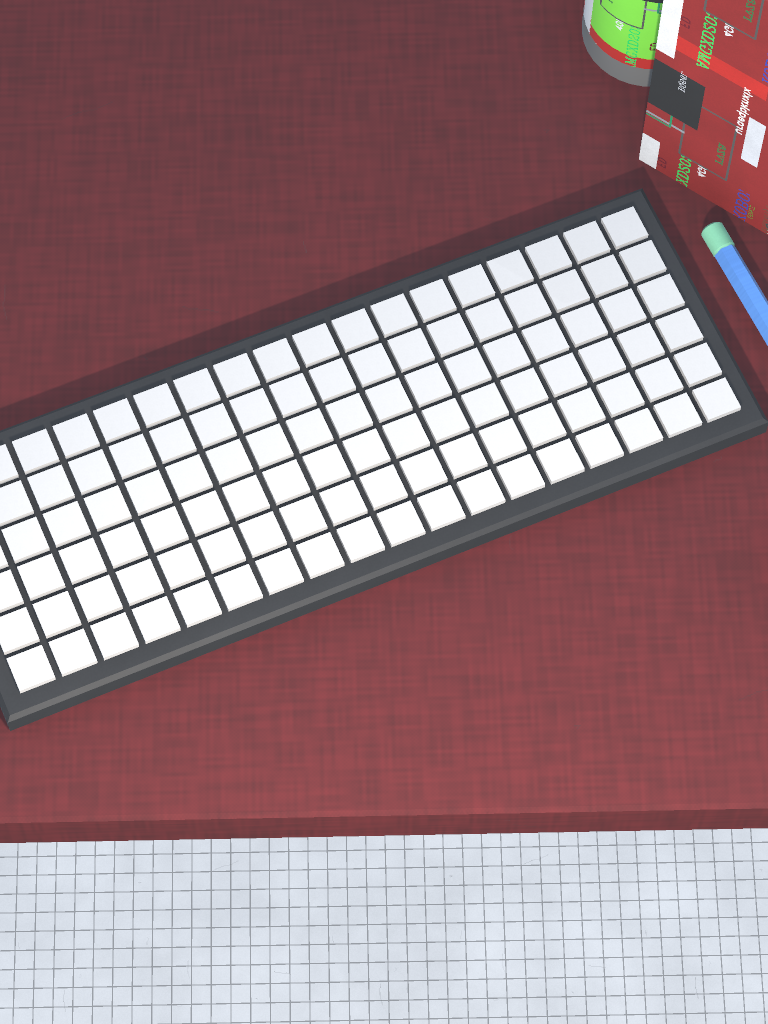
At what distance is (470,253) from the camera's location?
1.394 meters

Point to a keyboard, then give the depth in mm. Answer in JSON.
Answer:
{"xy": [352, 450], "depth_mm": 1347}

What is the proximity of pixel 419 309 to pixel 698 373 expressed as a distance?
127 mm

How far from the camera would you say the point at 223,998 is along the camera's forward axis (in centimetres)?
194.7

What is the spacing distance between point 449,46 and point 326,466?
0.773 feet

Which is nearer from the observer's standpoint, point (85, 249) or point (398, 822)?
point (398, 822)

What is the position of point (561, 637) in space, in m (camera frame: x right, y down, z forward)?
(0.077, 0.054, 1.329)

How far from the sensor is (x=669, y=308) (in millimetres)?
1378

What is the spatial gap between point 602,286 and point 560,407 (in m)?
0.064

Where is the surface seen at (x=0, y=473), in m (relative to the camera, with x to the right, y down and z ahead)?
(-0.167, -0.017, 1.342)

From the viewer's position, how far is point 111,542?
1.328 metres

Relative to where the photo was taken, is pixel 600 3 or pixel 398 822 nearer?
pixel 398 822

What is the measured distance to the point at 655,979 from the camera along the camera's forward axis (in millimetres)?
1953

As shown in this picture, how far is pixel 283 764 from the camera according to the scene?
1.304 meters

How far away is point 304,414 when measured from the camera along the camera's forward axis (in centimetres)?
135.4

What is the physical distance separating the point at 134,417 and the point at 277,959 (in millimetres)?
688

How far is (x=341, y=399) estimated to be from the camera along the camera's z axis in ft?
4.454
